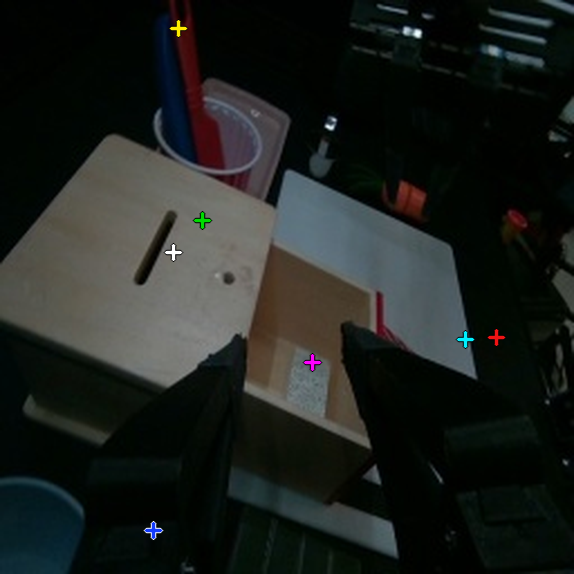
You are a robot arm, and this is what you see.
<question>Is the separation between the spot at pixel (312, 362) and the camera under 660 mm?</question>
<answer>yes</answer>
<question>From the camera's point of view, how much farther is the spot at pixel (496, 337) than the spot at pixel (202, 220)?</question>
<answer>The spot at pixel (496, 337) is 210 mm farther back.</answer>
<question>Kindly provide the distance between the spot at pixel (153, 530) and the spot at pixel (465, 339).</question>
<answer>I'd say 457 mm.</answer>
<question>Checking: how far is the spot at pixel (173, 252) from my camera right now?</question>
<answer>Somewhere near 238 mm.</answer>
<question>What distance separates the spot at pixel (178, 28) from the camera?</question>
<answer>It's about 302 mm away.</answer>
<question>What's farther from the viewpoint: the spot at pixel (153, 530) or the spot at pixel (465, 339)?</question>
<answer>The spot at pixel (465, 339) is the farther one.</answer>
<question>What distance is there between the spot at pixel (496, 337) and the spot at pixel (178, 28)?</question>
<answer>approx 467 mm</answer>
